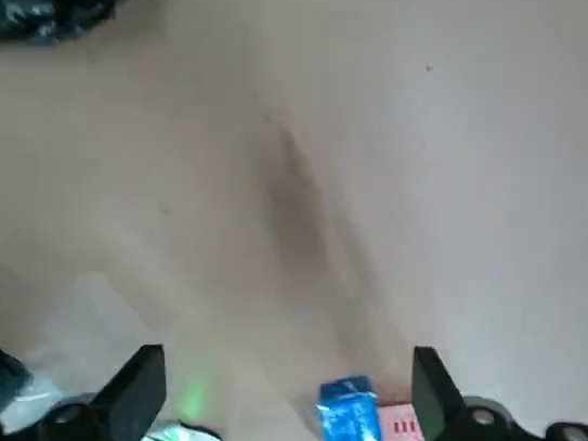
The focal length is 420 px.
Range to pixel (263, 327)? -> About 77.2 cm.
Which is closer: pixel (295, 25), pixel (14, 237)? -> Pixel (295, 25).
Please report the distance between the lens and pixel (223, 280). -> About 69.9 cm.
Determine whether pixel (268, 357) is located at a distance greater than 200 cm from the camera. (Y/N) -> N.
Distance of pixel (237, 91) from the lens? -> About 49.4 cm.
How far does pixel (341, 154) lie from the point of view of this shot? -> About 53.5 cm.
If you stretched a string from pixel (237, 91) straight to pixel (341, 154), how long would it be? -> About 14.9 cm.
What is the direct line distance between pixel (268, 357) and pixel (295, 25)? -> About 61.6 cm.
